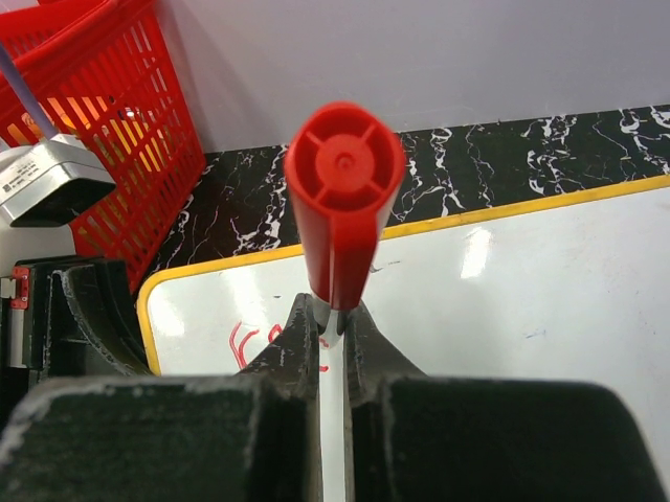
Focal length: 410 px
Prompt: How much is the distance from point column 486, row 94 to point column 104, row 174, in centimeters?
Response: around 45.8 centimeters

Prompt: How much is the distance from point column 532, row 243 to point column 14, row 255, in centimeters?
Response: around 25.0 centimeters

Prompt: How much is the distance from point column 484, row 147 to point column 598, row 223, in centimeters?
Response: around 34.4 centimeters

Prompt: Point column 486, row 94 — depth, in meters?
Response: around 0.514 meters

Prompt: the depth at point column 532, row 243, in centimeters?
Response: around 19.3 centimeters

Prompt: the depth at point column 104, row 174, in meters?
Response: around 0.221 meters

